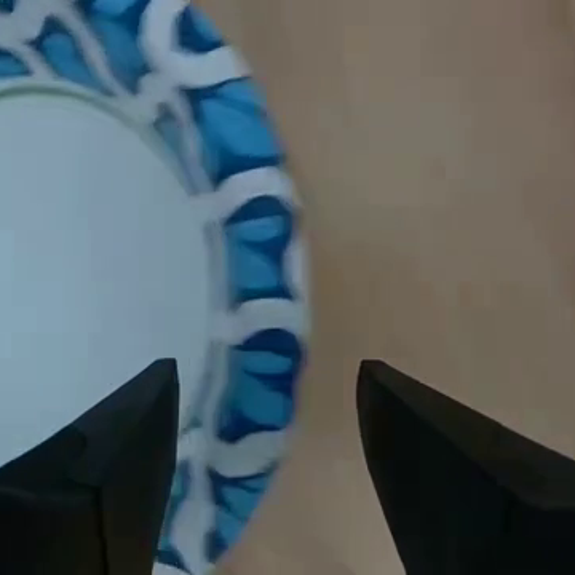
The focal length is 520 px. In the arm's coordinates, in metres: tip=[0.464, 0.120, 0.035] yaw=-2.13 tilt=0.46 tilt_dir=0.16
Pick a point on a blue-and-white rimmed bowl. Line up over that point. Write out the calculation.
Blue-and-white rimmed bowl: pixel (0, 208)
Where the gripper would land: (269, 378)
Gap right in the picture ≈ -0.093 m
Gap up in the picture ≈ 0.043 m
Picture right, in the arm's axes = (cos(yaw), sin(yaw)) = (cos(-2.13), sin(-2.13)) = (-0.531, -0.848)
Picture up, in the arm's axes = (-sin(yaw), cos(yaw)) = (0.848, -0.531)
Move = gap right × picture right + gap up × picture up = -0.093 × (-0.531, -0.848) + 0.043 × (0.848, -0.531) = (0.086, 0.056) m
Target = tip + move = (0.464, 0.120) + (0.086, 0.056) = (0.550, 0.176) m
Distance to move = √(0.086² + 0.056²) = 0.103 m
Lined up already (within 0.02 m)? 0.103 ≥ 0.02, so no
